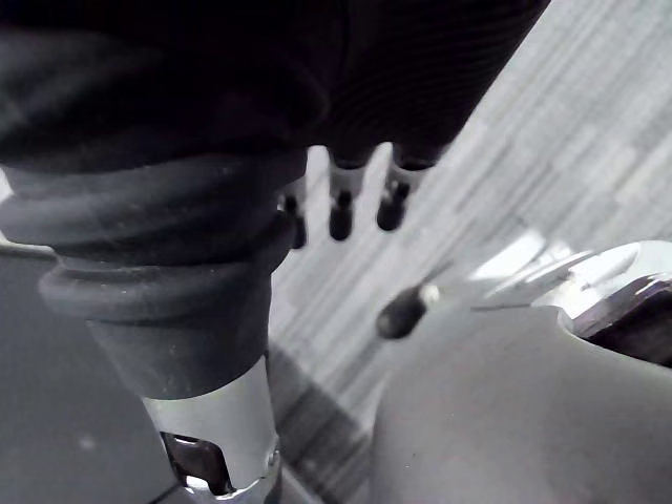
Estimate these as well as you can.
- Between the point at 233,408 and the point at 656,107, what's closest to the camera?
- the point at 233,408
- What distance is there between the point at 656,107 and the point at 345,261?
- approx. 20.9 in
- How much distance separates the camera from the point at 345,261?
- approx. 24.1 in
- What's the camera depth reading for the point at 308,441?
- approx. 24.9 in
